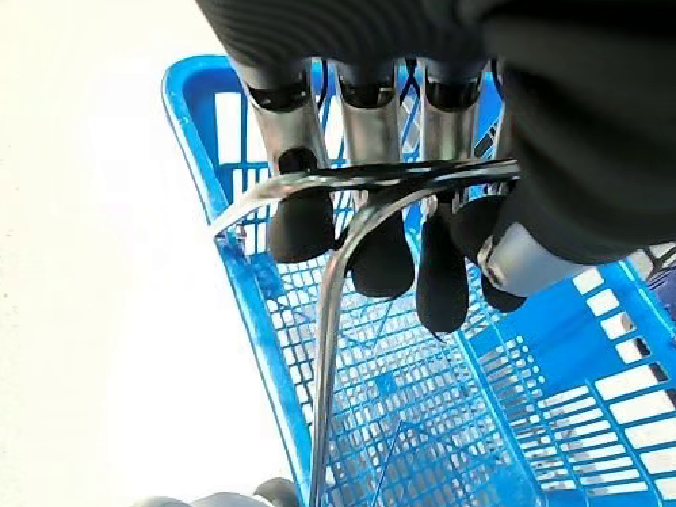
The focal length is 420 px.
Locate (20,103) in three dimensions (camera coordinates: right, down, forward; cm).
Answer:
(-52.8, -24.7, 78.7)

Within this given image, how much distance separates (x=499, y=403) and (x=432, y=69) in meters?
0.41

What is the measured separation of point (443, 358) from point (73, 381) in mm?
500

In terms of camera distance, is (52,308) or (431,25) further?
(52,308)

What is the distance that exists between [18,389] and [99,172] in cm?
35.2

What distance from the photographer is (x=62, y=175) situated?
0.74 metres

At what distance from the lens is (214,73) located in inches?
12.08

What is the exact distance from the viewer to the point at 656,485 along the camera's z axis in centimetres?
29.9

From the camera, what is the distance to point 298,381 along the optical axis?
41.7cm

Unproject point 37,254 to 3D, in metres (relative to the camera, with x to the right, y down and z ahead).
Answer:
(-0.443, 0.004, 0.675)

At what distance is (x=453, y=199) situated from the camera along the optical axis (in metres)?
0.14

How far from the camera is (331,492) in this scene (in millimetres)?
340

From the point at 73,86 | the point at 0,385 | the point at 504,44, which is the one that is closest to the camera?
the point at 504,44

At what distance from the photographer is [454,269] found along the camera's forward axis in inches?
5.40

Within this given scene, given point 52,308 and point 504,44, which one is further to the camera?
point 52,308

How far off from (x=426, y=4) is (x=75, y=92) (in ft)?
3.00

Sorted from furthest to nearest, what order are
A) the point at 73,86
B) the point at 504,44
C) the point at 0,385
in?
the point at 73,86
the point at 0,385
the point at 504,44

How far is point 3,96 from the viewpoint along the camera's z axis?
78.6 cm

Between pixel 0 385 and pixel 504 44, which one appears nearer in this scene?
pixel 504 44

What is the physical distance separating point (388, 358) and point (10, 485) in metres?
0.50

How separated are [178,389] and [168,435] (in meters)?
0.06

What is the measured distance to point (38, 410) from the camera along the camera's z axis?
1.899 ft

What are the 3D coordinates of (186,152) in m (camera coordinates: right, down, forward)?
(-0.088, -0.058, 0.265)
